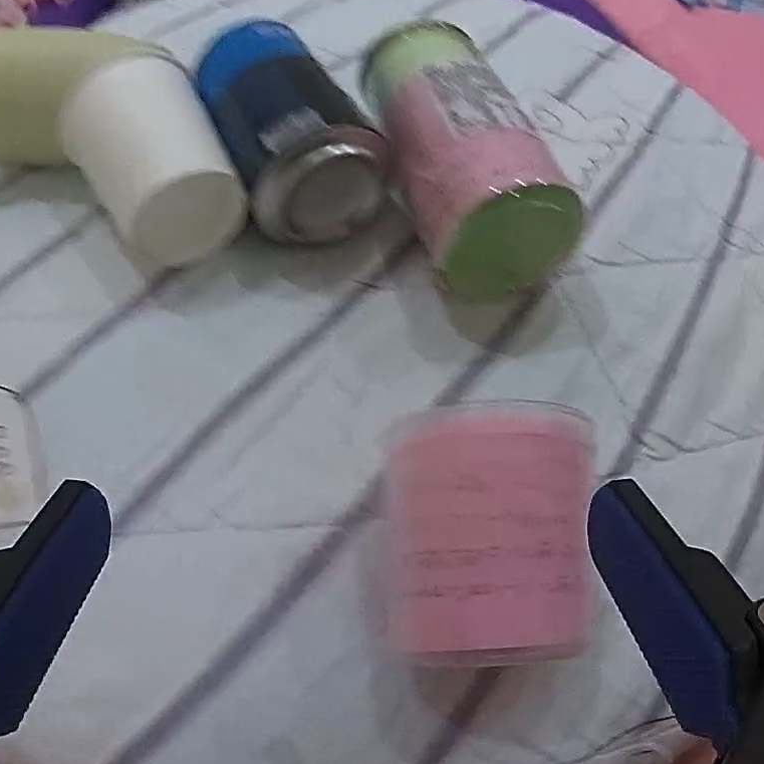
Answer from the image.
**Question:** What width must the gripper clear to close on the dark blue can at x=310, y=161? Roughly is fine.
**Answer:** around 6 cm

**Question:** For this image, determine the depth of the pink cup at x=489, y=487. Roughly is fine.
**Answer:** around 15 cm

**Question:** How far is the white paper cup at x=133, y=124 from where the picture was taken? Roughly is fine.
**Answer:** around 24 cm

